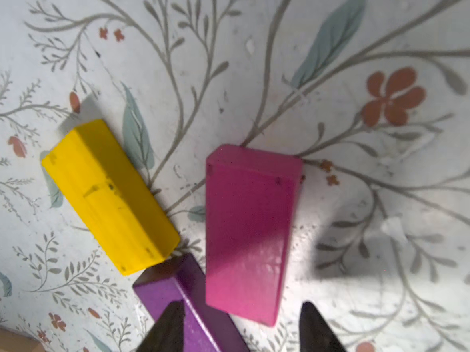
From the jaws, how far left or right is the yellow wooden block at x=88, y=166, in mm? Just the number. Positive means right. -60
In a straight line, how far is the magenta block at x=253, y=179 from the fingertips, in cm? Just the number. 4.9
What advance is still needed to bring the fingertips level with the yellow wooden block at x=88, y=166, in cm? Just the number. 2.9
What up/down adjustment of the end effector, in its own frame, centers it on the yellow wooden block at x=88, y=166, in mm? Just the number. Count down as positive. -41
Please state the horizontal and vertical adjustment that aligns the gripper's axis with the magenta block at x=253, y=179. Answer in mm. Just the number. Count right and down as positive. (2, -48)
